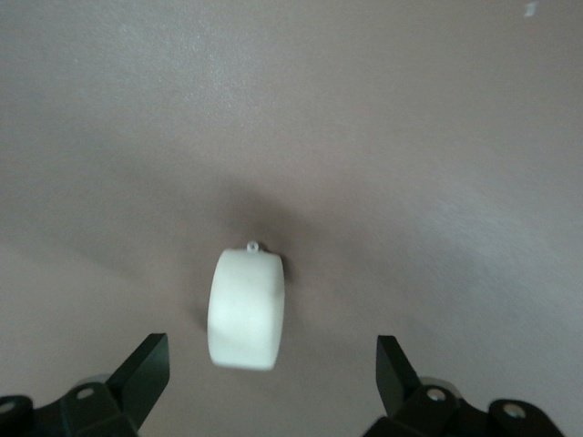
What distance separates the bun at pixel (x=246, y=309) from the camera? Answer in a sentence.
The camera's distance to the bun at pixel (x=246, y=309) comes out to 168 mm.
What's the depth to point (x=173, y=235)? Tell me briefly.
Point (x=173, y=235) lies at roughly 198 mm from the camera.
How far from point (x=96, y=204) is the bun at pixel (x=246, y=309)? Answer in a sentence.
The distance from the bun at pixel (x=246, y=309) to point (x=96, y=204) is 104 mm.
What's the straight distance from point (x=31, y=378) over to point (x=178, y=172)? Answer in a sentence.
The real-world distance between point (x=31, y=378) and point (x=178, y=172) is approximately 160 mm.
